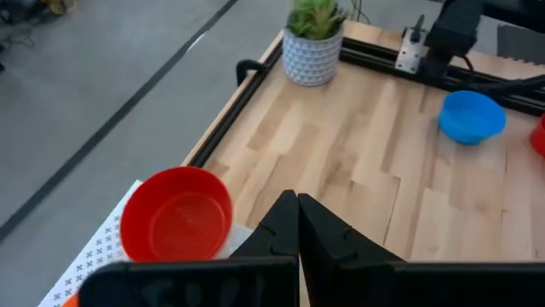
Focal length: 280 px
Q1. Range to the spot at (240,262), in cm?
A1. It's roughly 3.7 cm from the lens.

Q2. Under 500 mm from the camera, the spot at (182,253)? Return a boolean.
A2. true

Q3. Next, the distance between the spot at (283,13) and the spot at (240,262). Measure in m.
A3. Estimated: 2.608 m.

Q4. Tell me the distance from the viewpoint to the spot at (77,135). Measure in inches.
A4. It's 66.0 in away.

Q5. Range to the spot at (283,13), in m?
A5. It's 2.337 m away.

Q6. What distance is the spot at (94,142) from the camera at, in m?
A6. 1.641 m, roughly.

